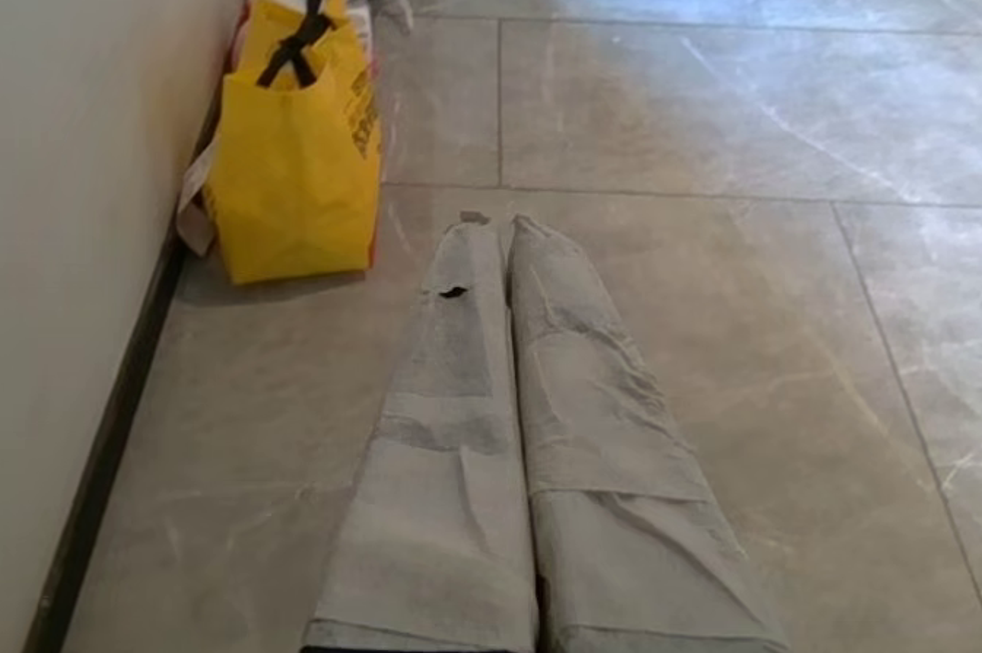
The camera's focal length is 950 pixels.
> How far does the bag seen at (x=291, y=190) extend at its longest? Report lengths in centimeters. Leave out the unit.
31.0
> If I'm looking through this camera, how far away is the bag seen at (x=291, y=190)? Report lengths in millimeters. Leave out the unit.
961
